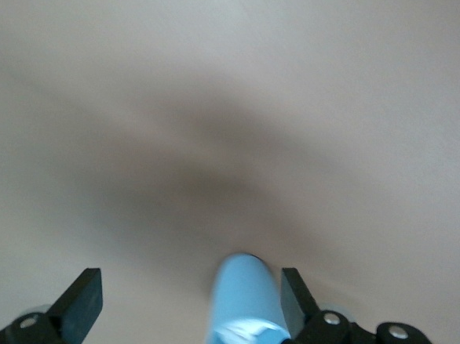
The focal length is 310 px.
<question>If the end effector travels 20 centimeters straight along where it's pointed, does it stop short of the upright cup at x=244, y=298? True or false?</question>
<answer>False.</answer>
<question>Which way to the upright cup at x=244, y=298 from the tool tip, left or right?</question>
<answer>Right.</answer>
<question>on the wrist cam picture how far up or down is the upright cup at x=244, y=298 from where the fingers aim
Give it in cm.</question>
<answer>Down by 7.1 centimeters.</answer>
